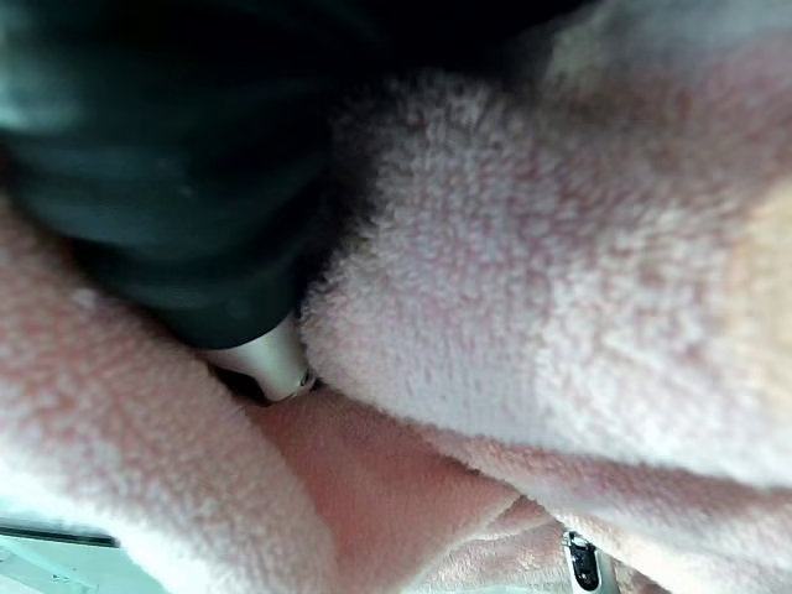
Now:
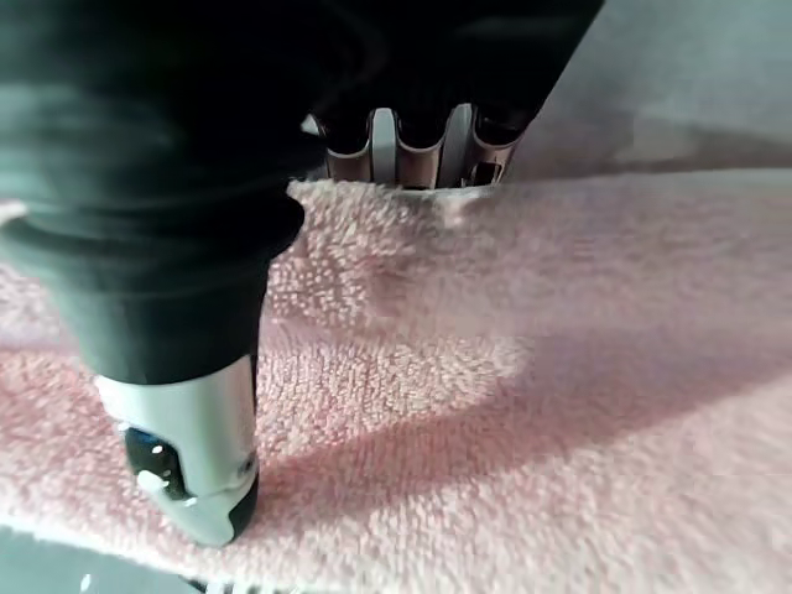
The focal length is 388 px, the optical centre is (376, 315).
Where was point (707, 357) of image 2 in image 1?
out of view
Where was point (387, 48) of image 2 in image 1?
on the gripper
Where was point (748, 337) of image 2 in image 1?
out of view
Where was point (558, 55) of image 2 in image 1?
moved
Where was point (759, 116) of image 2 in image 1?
out of view
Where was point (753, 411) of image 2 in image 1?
out of view
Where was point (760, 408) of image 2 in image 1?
out of view
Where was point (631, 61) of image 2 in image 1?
out of view
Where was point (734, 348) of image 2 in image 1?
out of view
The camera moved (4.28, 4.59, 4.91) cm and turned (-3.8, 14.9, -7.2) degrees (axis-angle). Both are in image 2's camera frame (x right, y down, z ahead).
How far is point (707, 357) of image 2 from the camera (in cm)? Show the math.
In image 1: out of view, so can't triangulate
Depth by eye ≈ 13.0 cm
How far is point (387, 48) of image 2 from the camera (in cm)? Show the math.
In image 1: it moves with the camera, so can't triangulate
Depth by eye ≈ 7.1 cm
